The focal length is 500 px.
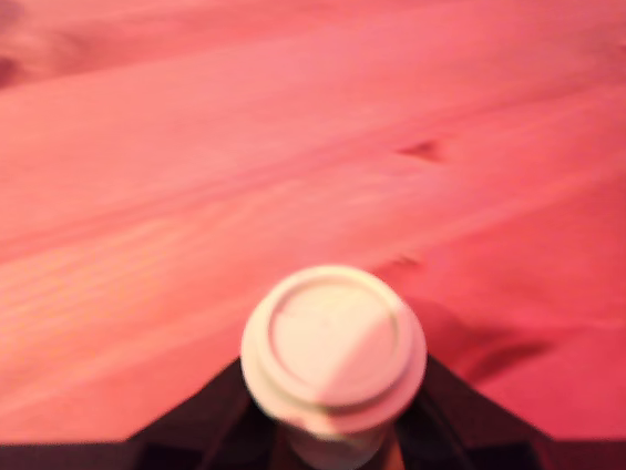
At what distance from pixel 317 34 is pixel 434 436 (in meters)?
0.195

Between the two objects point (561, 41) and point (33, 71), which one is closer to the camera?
point (33, 71)

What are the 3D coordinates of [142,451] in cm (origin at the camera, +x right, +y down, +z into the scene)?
(-2.0, 2.5, 5.8)

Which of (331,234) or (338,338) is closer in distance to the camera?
(338,338)

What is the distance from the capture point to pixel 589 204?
188mm

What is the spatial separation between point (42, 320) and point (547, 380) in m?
0.142

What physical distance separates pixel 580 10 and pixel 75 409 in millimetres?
302

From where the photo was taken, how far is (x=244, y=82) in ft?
0.683

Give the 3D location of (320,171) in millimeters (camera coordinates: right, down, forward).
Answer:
(3, -23, 183)

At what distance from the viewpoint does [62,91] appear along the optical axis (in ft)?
0.633

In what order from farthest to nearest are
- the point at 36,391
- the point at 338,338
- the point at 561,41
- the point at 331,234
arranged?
the point at 561,41 → the point at 331,234 → the point at 36,391 → the point at 338,338

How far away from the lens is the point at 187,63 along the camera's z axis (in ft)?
0.694

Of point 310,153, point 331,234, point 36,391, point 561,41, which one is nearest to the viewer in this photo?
point 36,391

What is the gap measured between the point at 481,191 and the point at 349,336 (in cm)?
11.4

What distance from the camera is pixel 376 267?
0.526 feet

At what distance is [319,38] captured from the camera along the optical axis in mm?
233

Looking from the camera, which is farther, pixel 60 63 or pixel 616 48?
pixel 616 48

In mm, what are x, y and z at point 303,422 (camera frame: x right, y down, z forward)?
(-2, 32, 85)

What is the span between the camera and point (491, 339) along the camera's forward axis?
0.150 meters

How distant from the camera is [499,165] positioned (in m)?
0.195

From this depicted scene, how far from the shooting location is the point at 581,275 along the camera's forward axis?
0.550 feet

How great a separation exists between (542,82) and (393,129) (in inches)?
3.25

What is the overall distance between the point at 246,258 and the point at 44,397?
0.065 meters
